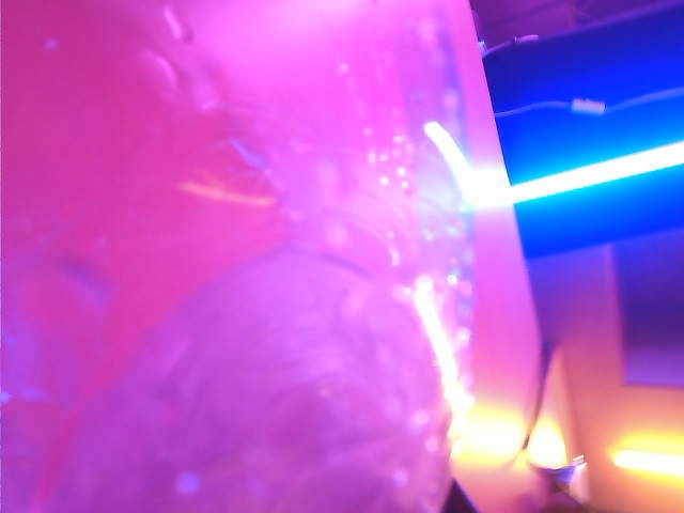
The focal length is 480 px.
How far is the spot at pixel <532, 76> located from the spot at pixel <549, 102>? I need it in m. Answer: roughly 0.07 m
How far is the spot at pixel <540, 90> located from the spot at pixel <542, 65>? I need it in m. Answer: roughly 0.05 m
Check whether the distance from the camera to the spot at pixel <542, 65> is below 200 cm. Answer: Yes
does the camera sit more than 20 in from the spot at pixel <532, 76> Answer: Yes
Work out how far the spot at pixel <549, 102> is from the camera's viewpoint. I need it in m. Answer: Close to 1.07 m.
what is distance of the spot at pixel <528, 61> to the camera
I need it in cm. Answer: It's 106 cm away.
